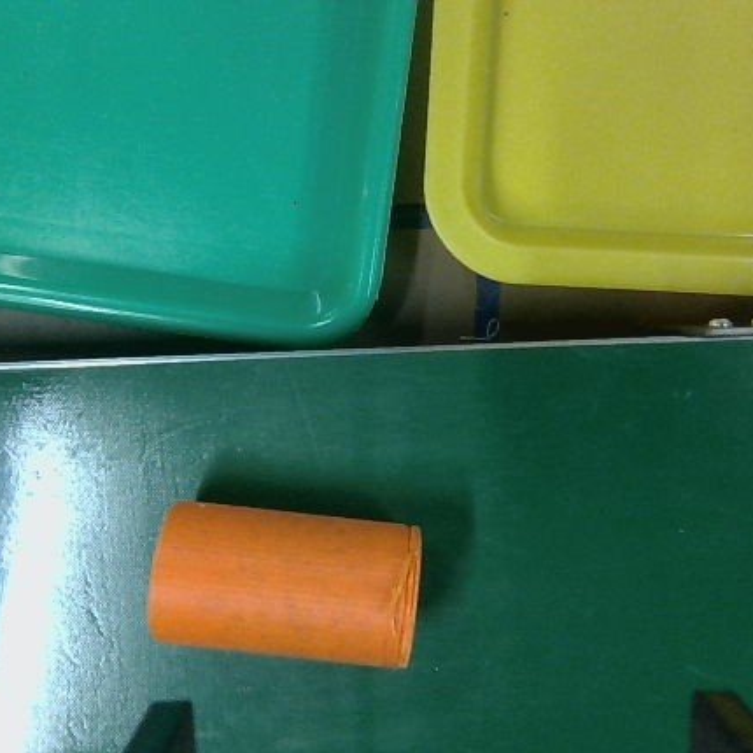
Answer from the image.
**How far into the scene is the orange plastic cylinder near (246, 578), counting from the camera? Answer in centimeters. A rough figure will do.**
about 25cm

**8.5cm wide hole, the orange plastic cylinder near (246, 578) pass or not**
yes

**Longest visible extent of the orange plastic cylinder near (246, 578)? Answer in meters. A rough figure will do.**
about 0.08m

